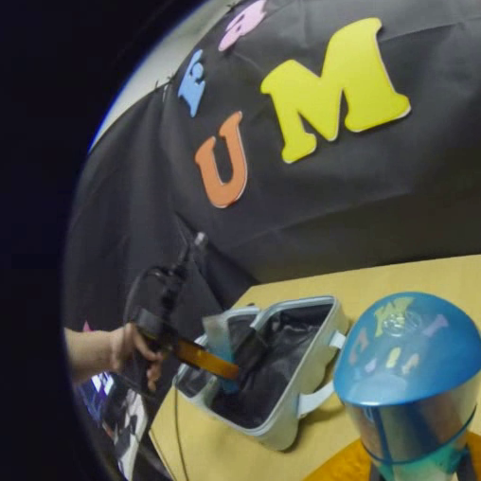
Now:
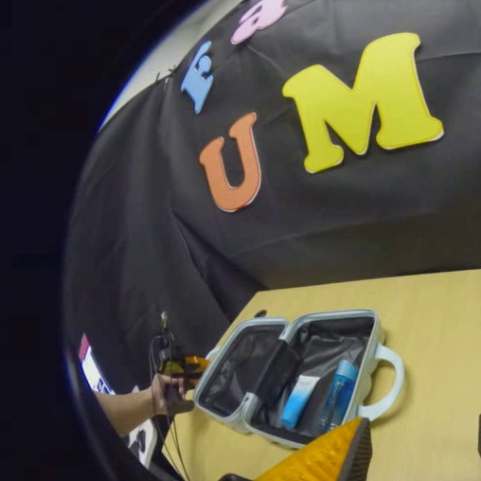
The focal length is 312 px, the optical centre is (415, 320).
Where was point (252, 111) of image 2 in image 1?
[238, 110]
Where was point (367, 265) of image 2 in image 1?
[351, 255]
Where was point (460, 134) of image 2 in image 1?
[429, 108]
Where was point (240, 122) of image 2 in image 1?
[229, 121]
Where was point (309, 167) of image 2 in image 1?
[286, 157]
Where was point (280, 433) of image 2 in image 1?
[238, 420]
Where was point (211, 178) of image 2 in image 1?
[205, 176]
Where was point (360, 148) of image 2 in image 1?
[331, 133]
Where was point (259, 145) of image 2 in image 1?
[245, 141]
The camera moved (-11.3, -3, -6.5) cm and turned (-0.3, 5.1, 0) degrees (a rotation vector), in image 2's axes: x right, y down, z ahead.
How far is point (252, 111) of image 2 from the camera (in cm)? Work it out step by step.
Match in image 1: (238, 110)
Lens distortion: too large to triangulate
Estimated depth ≈ 56.0 cm
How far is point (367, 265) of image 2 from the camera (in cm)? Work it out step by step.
Match in image 1: (351, 255)
Lens distortion: too large to triangulate
Estimated depth ≈ 87.9 cm
